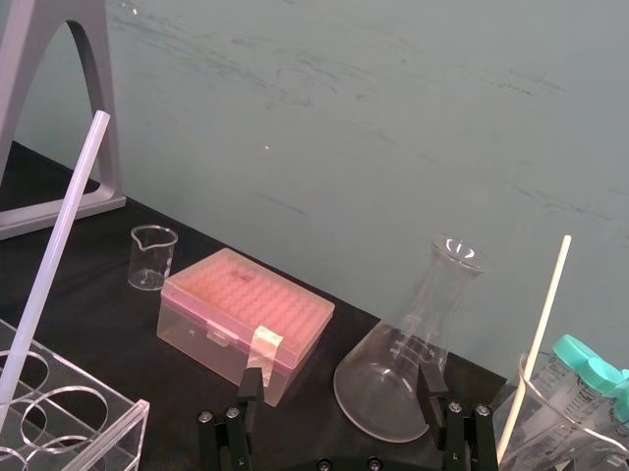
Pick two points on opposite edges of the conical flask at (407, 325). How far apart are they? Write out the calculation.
True span ≈ 15.6 cm
Edges: (368, 434), (441, 235)
Apparent span = sqrt((441 - 368)^2 + (434 - 235)^2) = 212 px
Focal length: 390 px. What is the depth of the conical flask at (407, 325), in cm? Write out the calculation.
Depth = focal length * true span / apparent span = 390 * 15.6 / 212 = 28.7 cm
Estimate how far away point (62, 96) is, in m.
0.80
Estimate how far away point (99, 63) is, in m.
0.36
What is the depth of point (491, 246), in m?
0.62
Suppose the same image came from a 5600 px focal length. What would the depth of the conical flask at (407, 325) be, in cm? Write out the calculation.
Depth = focal length * true span / apparent span = 5600 * 15.6 / 212 = 412.1 cm
